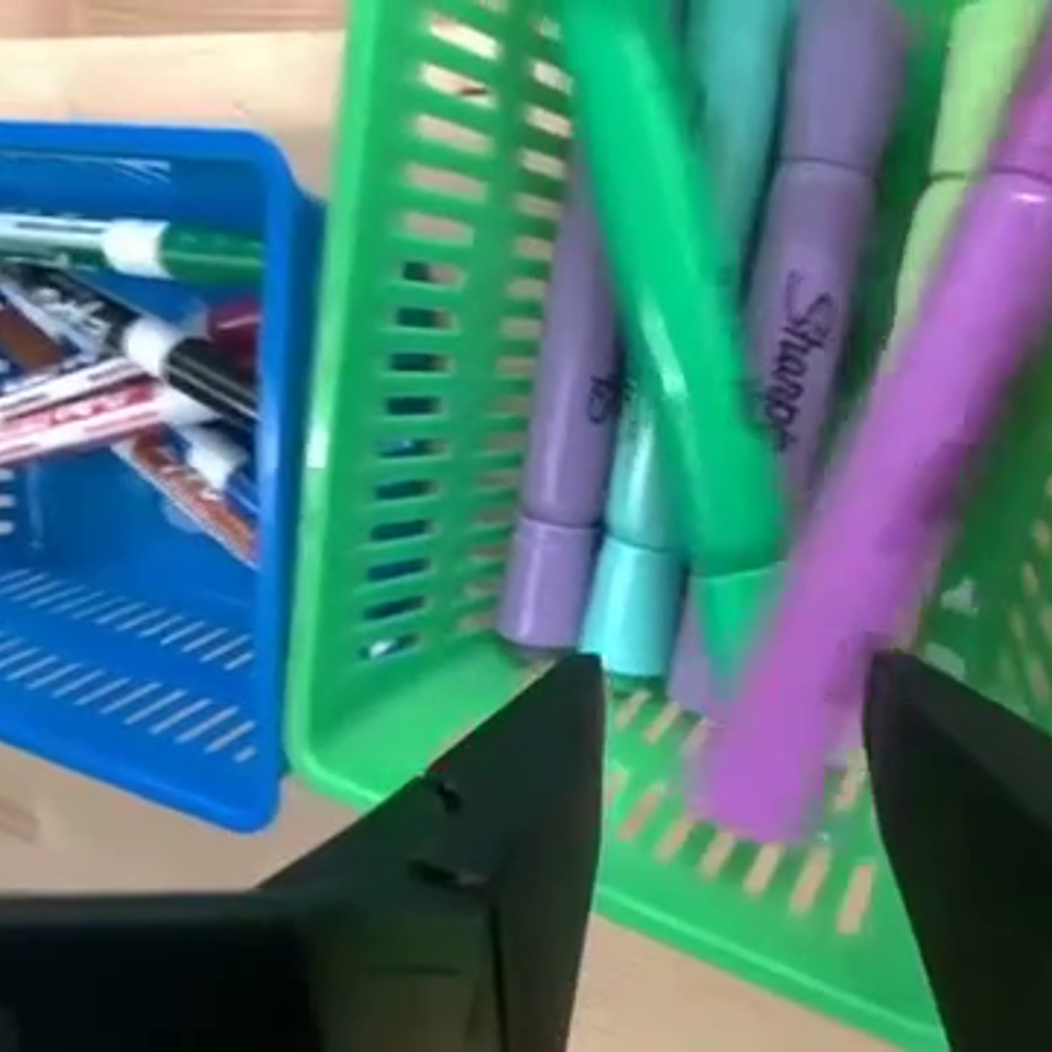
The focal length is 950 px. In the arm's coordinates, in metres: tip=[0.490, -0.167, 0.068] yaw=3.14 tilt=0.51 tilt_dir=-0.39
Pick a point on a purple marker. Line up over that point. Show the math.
Purple marker: at (901, 498)
Going straight down, the gripper lands at: (806, 638)
Gap right in the picture ≈ 0.011 m
Gap up in the picture ≈ 0.019 m
Picture right, in the arm's axes = (cos(yaw), sin(yaw)) = (cos(3.14), sin(3.14)) = (-1.000, 0.002)
Picture up, in the arm's axes = (-sin(yaw), cos(yaw)) = (-0.002, -1.000)
Move = gap right × picture right + gap up × picture up = 0.011 × (-1.000, 0.002) + 0.019 × (-0.002, -1.000) = (-0.011, -0.019) m
Target = tip + move = (0.490, -0.167) + (-0.011, -0.019) = (0.479, -0.186) m
Length of the move = √((-0.011)² + (-0.019)²) = 0.022 m
Already lined up (within 0.02 m)? 0.022 ≥ 0.02, so no
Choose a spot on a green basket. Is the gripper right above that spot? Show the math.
Green basket: at (436, 439)
Going straight down, the gripper lands at: (806, 638)
Gap right in the picture ≈ -0.067 m
Gap up in the picture ≈ 0.024 m
Picture right, in the arm's axes = (cos(yaw), sin(yaw)) = (cos(3.14), sin(3.14)) = (-1.000, 0.002)
Picture up, in the arm's axes = (-sin(yaw), cos(yaw)) = (-0.002, -1.000)
Move = gap right × picture right + gap up × picture up = -0.067 × (-1.000, 0.002) + 0.024 × (-0.002, -1.000) = (0.067, -0.024) m
Target = tip + move = (0.490, -0.167) + (0.067, -0.024) = (0.557, -0.191) m
Length of the move = √(0.067² + (-0.024)²) = 0.071 m
Lined up (within 0.02 m)? 0.071 ≥ 0.02, so no
